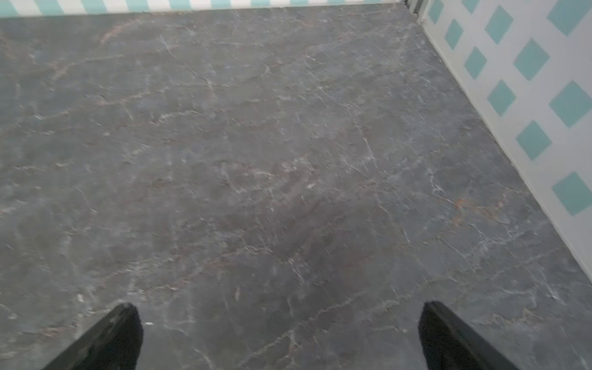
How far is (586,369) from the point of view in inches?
8.28

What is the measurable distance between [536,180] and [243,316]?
0.322 meters

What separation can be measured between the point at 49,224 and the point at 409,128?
0.327 m

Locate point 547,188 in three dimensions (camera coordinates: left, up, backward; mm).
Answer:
(-252, -2, -312)

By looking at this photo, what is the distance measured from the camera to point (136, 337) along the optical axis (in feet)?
0.312

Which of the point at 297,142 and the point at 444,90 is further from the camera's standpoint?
the point at 444,90

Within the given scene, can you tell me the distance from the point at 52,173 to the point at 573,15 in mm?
475

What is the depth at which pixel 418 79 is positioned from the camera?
33.7cm

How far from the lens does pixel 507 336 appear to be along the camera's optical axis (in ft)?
0.706

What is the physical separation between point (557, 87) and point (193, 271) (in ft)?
1.185

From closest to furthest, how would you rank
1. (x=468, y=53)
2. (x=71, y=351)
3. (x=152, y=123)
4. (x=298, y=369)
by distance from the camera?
1. (x=71, y=351)
2. (x=298, y=369)
3. (x=152, y=123)
4. (x=468, y=53)

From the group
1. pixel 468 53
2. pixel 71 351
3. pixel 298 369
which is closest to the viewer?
pixel 71 351

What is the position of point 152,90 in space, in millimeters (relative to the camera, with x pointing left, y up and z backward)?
(155, 96, -299)

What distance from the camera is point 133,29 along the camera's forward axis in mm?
345

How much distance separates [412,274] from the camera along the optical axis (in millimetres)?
230

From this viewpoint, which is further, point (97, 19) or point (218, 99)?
point (97, 19)

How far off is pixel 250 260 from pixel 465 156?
0.219 meters

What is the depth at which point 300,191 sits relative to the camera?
255mm

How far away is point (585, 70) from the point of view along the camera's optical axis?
0.859 feet

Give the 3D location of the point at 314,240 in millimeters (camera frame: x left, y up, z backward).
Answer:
(-14, -39, -235)

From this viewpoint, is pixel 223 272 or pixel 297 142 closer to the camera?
pixel 223 272

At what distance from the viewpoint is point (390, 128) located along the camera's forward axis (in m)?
0.298

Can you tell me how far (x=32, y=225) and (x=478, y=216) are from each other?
0.358 m
